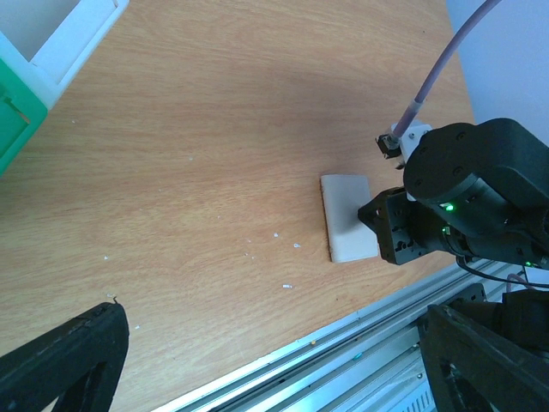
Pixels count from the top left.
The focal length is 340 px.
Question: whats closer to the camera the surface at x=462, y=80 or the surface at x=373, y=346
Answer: surface at x=373, y=346

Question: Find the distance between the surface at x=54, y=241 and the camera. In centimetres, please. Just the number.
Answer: 24.4

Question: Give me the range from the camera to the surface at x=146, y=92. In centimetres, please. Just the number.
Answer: 30.2

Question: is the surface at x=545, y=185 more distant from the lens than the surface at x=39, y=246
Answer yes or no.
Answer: No

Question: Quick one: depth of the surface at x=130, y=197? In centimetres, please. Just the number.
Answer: 27.9

